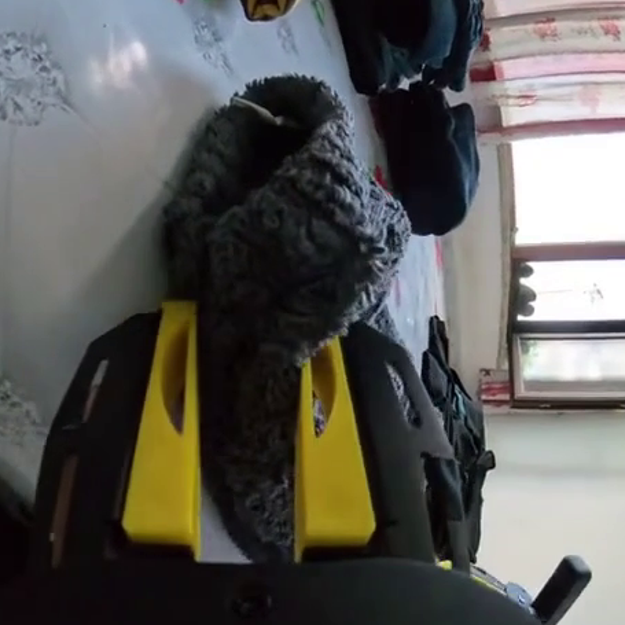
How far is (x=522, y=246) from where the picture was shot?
2.668 m

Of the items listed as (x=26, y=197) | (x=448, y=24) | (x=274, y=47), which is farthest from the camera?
(x=448, y=24)

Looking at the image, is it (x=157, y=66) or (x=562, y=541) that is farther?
(x=562, y=541)

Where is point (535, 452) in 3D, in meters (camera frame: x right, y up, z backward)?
(1.840, -1.133, -2.799)

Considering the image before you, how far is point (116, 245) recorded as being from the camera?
16.2 cm

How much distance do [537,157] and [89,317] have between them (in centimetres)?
280.1

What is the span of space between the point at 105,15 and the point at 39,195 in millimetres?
107

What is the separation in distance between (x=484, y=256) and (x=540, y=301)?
29.69 inches

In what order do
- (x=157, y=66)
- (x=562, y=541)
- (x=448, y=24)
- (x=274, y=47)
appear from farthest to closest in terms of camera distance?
(x=562, y=541)
(x=448, y=24)
(x=274, y=47)
(x=157, y=66)

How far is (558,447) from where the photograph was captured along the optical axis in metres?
2.750

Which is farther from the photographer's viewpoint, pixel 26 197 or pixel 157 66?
pixel 157 66

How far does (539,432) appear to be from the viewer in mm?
2931

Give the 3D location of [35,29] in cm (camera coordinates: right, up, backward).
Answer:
(-11.4, 12.1, -10.9)

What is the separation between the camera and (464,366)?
128.79 inches

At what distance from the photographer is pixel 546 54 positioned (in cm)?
169.3

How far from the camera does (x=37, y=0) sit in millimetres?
106

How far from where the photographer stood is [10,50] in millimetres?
101

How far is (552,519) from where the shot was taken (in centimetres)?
230.9

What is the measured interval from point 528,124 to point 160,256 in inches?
99.86

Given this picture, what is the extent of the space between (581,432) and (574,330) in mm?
845

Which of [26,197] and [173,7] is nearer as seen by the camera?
[26,197]

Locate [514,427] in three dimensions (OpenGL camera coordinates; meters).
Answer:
(1.760, -0.987, -3.054)

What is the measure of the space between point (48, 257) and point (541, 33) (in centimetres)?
259.9
